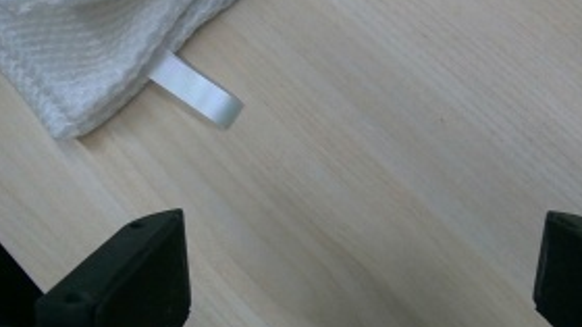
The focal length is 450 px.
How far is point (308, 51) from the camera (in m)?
0.15
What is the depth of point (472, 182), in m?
0.14
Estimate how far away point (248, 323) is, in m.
0.14
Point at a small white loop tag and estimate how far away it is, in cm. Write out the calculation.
Position in the image: (198, 92)
Edges: (156, 63), (235, 118)
Size in pixels = √((235 − 156)² + (118 − 63)²) = 96 px
True size ≈ 3.3 cm
Depth = focal length × true size ÷ size in pixels = 450 × 3.3 ÷ 96 = 15.5 cm
